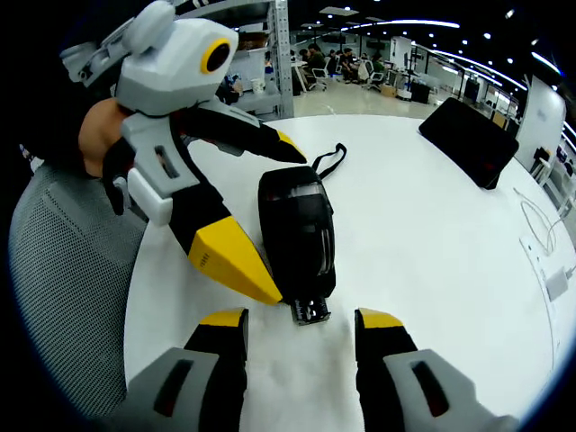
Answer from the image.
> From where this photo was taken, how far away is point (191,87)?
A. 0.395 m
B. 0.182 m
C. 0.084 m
C
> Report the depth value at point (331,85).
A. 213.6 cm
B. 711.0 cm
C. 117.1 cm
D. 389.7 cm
D
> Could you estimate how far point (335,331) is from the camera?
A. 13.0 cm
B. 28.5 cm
A
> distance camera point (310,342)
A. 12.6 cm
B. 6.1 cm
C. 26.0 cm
A
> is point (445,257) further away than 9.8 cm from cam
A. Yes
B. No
A
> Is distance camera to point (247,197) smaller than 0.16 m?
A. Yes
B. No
B
